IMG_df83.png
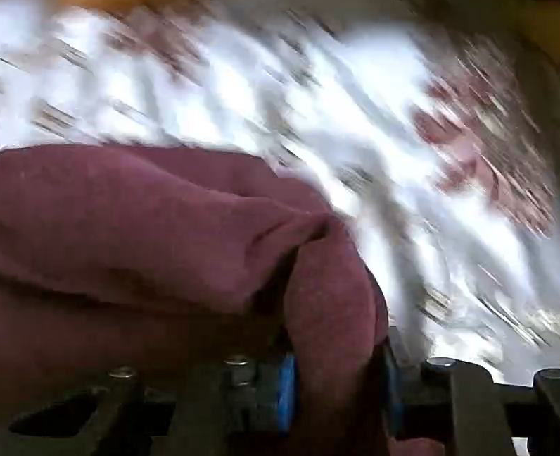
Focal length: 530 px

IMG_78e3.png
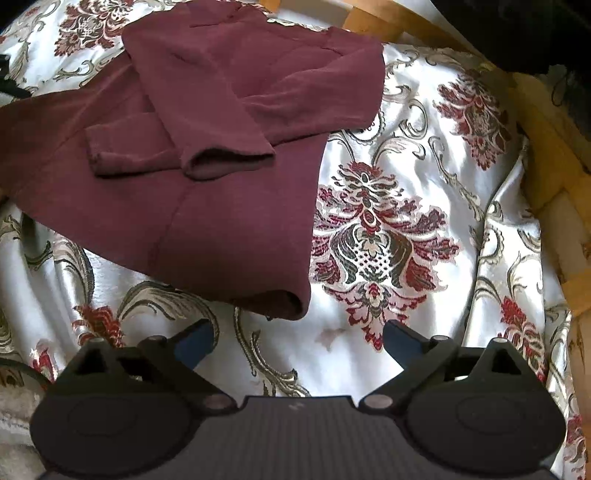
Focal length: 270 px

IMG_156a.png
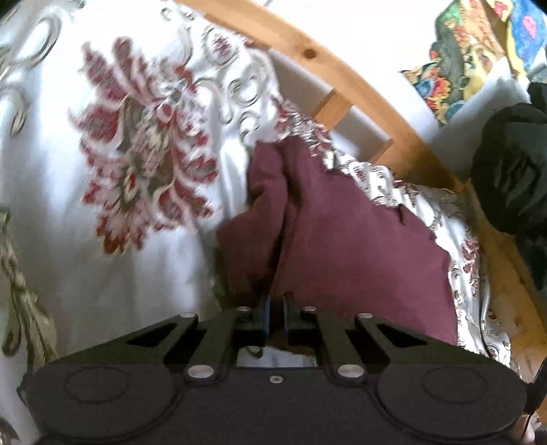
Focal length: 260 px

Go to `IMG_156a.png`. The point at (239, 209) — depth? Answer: Its depth is about 9.0 inches.
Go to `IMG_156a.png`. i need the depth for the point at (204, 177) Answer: 8.4 inches, roughly.
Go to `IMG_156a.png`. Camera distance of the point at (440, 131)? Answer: I'd estimate 22.1 inches.
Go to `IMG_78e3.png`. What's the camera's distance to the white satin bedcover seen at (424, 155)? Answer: About 11.2 inches.
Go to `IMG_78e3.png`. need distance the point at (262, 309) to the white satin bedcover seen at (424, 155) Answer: Around 10.1 inches, point to point.
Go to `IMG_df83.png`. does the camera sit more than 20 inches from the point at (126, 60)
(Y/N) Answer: N
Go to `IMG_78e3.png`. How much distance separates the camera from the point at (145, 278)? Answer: It's 6.1 inches away.
